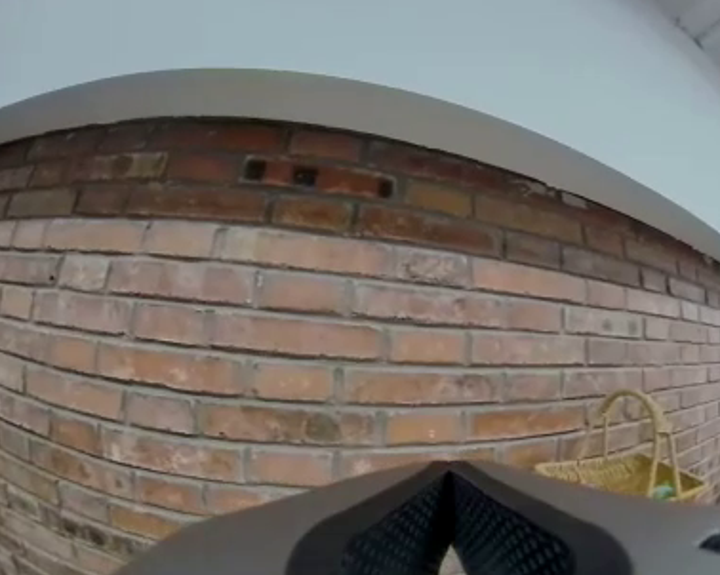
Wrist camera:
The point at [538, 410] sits 36 cm from the camera.
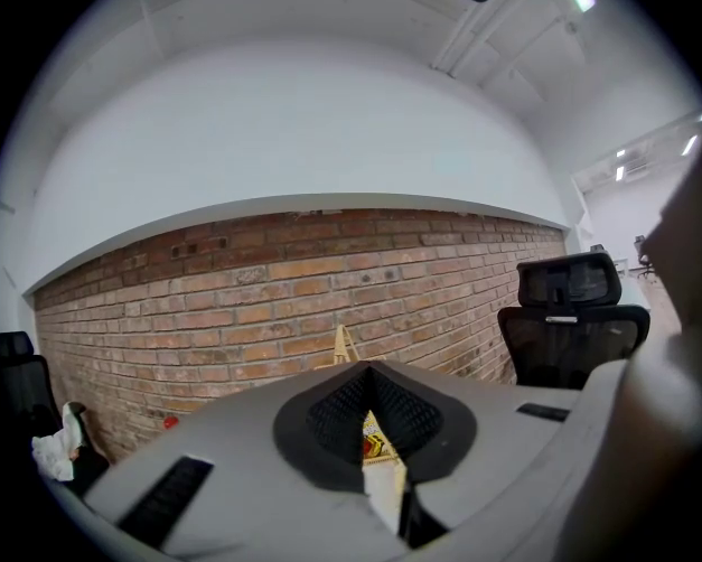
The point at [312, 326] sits 49 cm from the camera.
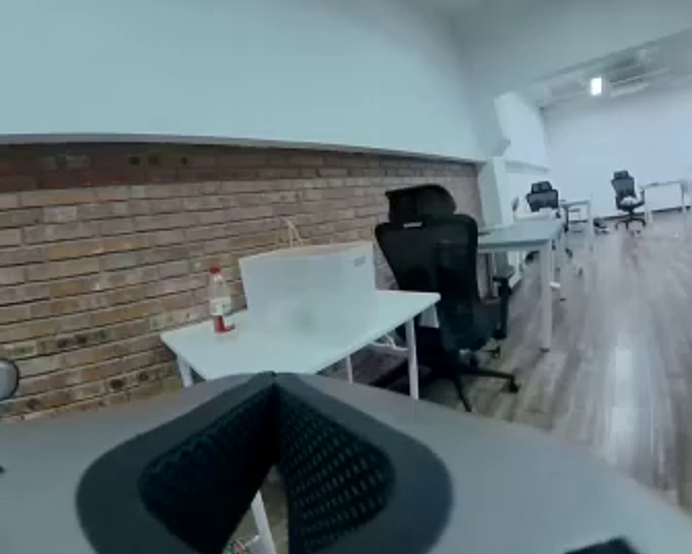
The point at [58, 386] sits 71 cm from the camera.
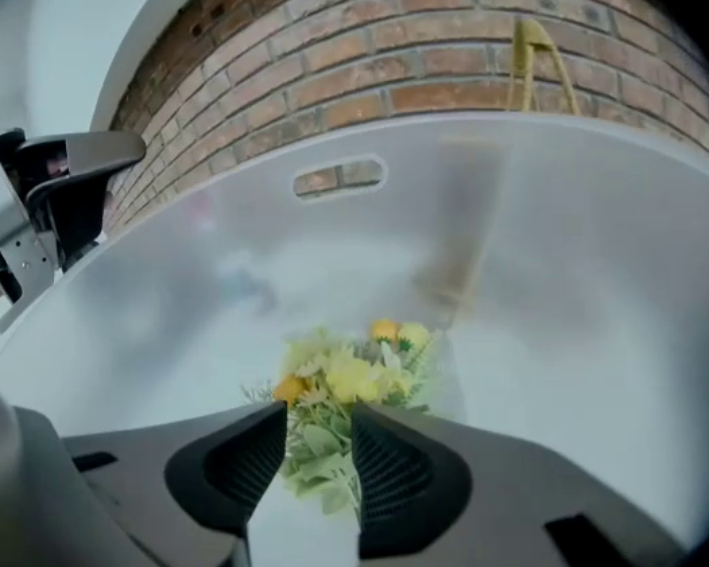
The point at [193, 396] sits 24 cm from the camera.
